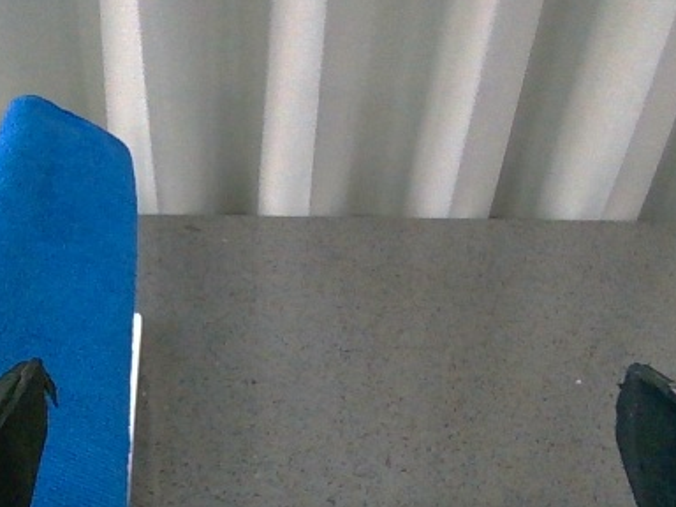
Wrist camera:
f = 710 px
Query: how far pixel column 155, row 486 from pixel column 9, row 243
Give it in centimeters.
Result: The distance is about 17.2 cm.
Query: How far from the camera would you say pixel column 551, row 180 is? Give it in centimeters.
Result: Around 74.4 cm.
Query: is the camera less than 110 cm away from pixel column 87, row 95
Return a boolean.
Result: true
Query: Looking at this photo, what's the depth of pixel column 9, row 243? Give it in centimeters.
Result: Close to 32.2 cm.
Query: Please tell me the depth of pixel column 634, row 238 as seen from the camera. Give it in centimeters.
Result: Estimated at 72.6 cm.
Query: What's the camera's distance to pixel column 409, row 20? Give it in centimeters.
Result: Maybe 63.3 cm.
